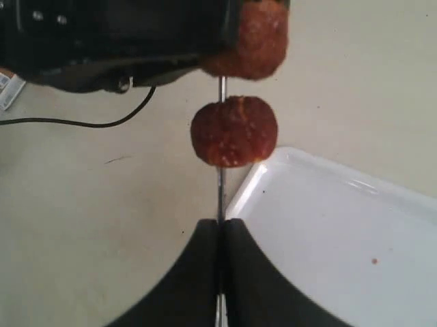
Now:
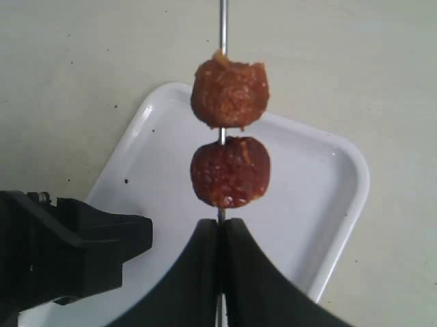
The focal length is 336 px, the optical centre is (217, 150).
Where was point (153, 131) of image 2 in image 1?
[263, 192]
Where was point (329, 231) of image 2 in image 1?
out of view
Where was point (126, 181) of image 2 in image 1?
hidden
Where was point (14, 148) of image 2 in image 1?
[135, 197]
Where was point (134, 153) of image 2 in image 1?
[245, 212]
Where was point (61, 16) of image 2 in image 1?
[181, 83]
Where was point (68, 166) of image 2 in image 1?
[182, 218]
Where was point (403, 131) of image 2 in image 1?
out of view
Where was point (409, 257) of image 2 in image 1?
out of view
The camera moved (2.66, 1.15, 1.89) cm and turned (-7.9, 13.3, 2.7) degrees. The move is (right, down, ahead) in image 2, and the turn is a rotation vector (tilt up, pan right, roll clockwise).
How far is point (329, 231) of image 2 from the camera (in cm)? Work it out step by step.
Same point in image 1: out of view, so can't triangulate
Estimated depth ≈ 19.8 cm
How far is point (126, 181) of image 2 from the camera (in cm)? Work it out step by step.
Same point in image 1: hidden, so can't triangulate
Estimated depth ≈ 28.0 cm
